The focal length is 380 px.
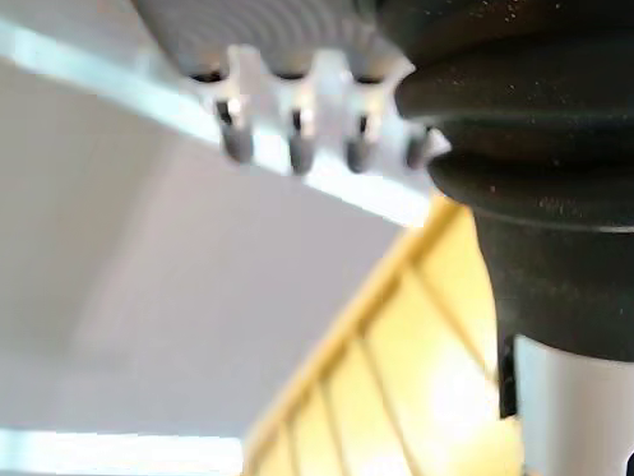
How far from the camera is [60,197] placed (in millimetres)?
789

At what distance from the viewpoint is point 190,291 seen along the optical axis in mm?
1016

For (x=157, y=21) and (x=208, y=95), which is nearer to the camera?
(x=157, y=21)

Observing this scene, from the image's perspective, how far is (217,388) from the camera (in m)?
1.266

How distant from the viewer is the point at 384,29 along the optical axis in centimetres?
7.0

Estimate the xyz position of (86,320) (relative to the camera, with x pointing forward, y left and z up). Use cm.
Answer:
(96.8, 59.4, -21.3)

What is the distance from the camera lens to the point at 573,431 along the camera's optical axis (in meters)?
0.081

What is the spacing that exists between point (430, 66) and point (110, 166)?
0.857 meters

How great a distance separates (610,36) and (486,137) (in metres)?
0.022

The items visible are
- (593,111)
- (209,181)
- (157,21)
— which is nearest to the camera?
(593,111)

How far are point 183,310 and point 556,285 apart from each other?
107.2 cm

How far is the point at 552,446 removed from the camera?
8.5 cm

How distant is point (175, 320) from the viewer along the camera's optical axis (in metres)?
1.056

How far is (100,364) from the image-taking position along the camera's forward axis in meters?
1.059

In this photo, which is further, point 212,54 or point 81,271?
point 81,271

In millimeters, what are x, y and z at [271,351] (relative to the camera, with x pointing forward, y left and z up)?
(1248, 153, -375)

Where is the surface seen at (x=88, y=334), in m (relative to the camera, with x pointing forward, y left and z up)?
(0.993, 0.603, -0.256)

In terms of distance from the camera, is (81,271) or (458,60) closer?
(458,60)

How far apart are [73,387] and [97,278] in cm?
40.2

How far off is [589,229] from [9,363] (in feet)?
4.183

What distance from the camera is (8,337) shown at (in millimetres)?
925

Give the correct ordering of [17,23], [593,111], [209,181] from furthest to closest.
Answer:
[209,181]
[17,23]
[593,111]

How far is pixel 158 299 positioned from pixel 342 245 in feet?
1.704
